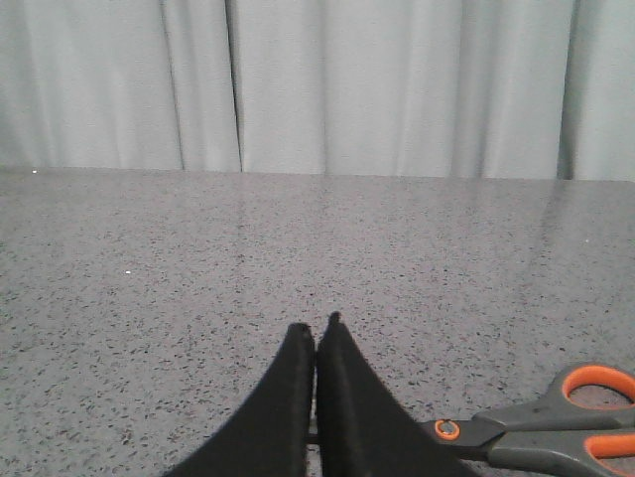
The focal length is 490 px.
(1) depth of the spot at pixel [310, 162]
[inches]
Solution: 23.7 inches
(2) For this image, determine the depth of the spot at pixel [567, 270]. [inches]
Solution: 15.0 inches
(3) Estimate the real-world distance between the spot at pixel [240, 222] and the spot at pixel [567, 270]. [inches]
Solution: 10.9 inches
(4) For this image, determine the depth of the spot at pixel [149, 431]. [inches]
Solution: 8.6 inches
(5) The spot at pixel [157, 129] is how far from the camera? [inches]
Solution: 22.9 inches
